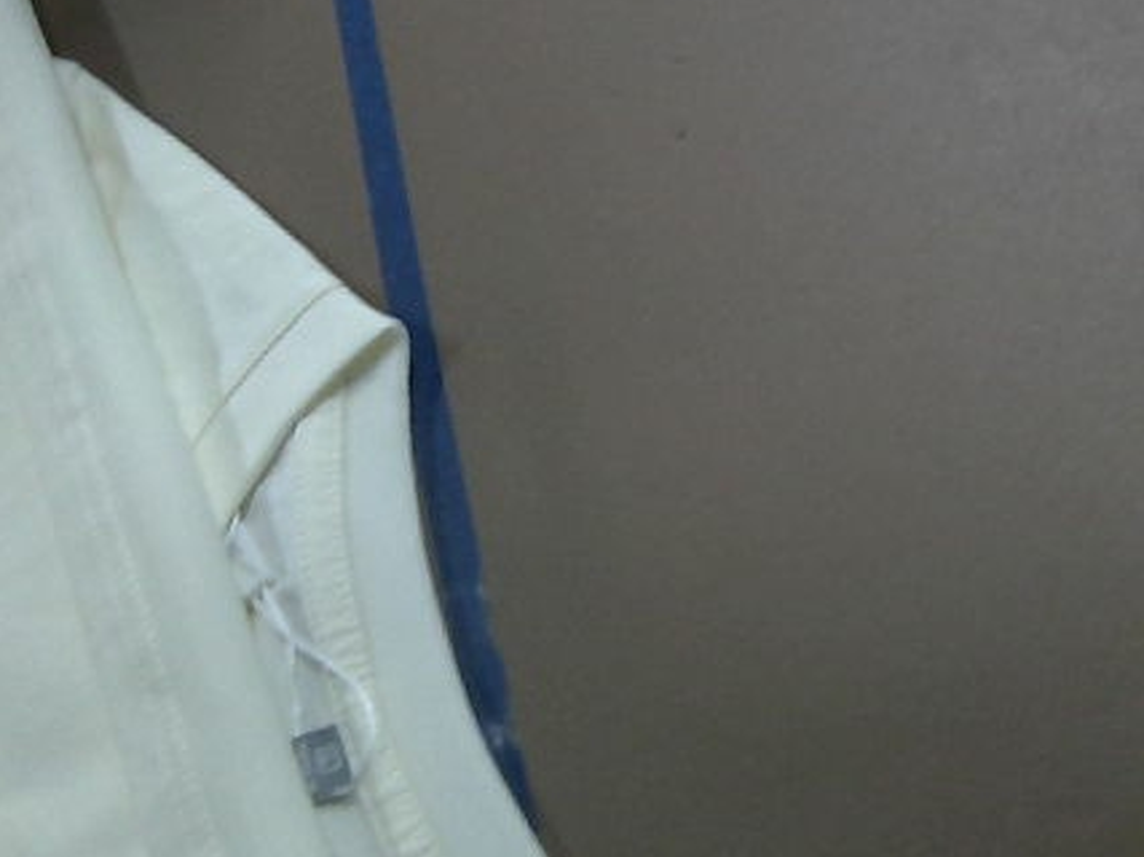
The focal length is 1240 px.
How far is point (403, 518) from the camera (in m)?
0.28
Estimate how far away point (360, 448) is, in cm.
28.6
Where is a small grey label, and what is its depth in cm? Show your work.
Location: (322, 756)
Edges: (313, 729), (335, 799)
Apparent size = √((335 − 313)² + (799 − 729)²) = 73 px
Real size ≈ 1.5 cm
Distance from the camera = focal length × real size ÷ apparent size = 1240 × 1.5 ÷ 73 = 25.5 cm
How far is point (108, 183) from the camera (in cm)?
32.5
